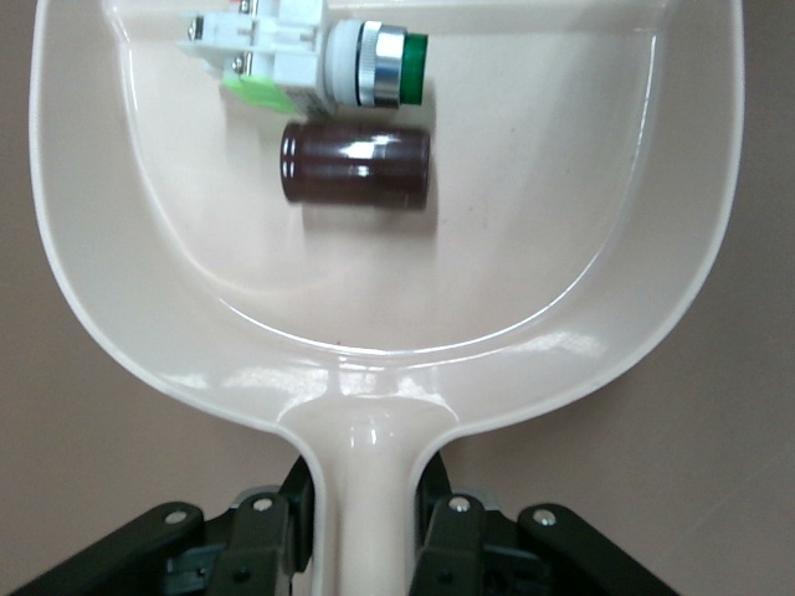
What left-right and up-down translation of the end effector aligns it with the dark cylinder at (338,164), leaving depth alone? Measure in centimeters. A rough figure will do.
Answer:
Move 1 cm left and 11 cm up to align with the dark cylinder at (338,164).
how far ahead along the gripper direction is the dark cylinder at (338,164)
Measure in centimeters. A rough figure will do.
Answer:
Roughly 4 cm.
